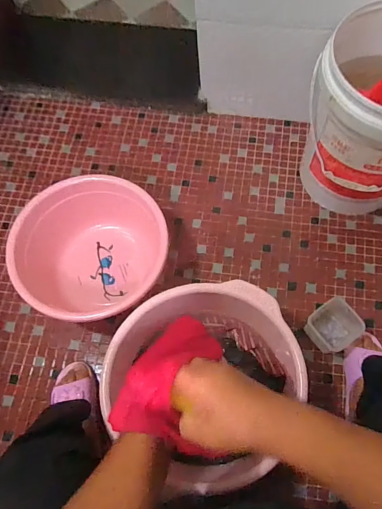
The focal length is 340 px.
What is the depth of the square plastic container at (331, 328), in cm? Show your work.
Opposite edges: (314, 344), (354, 310)
Real size ≈ 12.6 cm
Apparent size = √((354 - 314)² + (344 - 310)²) = 52 px
Distance = focal length × real size / apparent size = 340 × 12.6 / 52 = 82.4 cm
